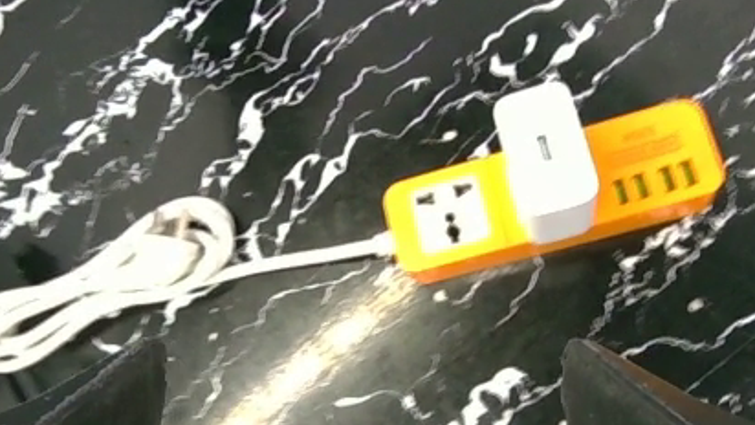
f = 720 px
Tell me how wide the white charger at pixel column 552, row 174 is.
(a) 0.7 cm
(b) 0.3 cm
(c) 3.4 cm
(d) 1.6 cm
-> (c)
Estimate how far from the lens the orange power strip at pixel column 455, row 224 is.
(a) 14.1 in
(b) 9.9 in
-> (a)
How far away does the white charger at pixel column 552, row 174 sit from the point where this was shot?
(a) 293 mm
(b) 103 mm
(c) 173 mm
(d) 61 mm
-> (a)
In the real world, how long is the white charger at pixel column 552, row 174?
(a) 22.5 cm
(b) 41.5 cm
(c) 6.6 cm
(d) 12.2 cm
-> (c)
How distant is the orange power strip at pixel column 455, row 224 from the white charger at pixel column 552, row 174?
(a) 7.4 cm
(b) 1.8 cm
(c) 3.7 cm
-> (a)
